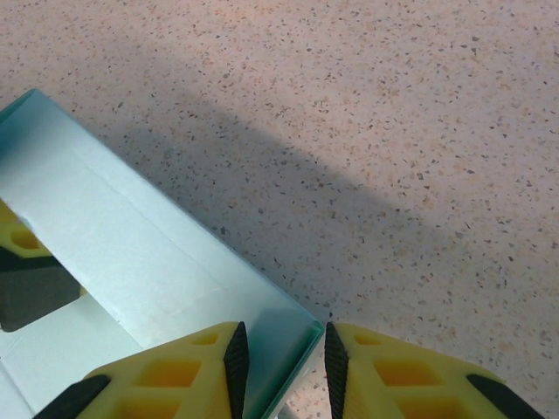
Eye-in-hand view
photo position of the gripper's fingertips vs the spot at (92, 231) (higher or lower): Lower
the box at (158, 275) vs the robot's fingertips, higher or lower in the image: Higher
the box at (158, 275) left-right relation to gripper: Left
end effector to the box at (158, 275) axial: 15 mm
